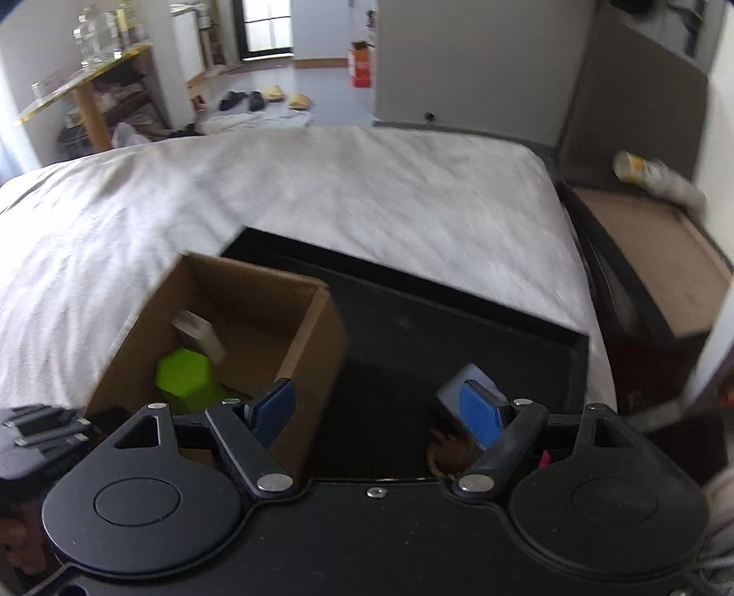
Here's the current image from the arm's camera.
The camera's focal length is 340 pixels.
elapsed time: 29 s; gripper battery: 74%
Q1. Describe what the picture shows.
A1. A black gripper with blue-padded fingers is held over a black tray with a few small objects and an open cardboard box, on a surface covered by a pale sheet, with a room and some footwear in the background.

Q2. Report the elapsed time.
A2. The elapsed time is 29 s.

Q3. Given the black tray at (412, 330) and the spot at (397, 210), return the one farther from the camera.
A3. the spot at (397, 210)

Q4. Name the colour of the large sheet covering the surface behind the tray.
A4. The sheet is white.

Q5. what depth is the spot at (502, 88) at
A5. ~1204 millimetres

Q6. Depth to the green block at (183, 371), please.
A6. ~251 millimetres

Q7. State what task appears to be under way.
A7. Small objects seem to be being sorted or moved between the black tray and the cardboard box with a gripper.

